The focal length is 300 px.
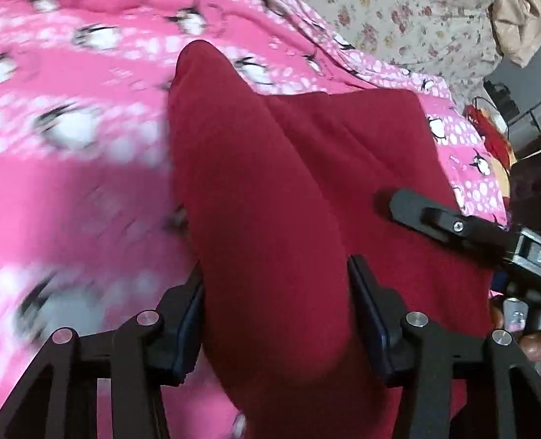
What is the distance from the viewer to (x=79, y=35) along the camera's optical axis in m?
0.224

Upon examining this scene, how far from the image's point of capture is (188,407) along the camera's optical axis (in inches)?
5.34

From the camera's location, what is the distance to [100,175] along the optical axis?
0.573 feet

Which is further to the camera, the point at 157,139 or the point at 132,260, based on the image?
the point at 157,139

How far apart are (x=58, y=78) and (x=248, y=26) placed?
24.2cm

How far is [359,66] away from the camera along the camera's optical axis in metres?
0.418

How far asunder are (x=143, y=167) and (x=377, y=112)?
7.03 inches

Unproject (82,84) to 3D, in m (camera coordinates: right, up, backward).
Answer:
(-0.162, 0.111, -0.202)

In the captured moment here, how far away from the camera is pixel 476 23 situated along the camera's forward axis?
50.3cm

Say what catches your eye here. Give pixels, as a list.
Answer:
- pink blanket (16, 164)

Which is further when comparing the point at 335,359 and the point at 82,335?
the point at 82,335

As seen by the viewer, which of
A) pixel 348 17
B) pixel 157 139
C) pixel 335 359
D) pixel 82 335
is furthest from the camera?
pixel 348 17

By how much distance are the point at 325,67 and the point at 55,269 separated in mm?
432

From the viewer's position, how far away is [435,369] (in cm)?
6.0

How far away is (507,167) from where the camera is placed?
1.737 feet

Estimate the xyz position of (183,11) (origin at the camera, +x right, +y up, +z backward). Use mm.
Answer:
(-108, 245, -288)

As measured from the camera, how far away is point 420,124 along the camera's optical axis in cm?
21.4

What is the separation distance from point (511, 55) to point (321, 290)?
0.970 m
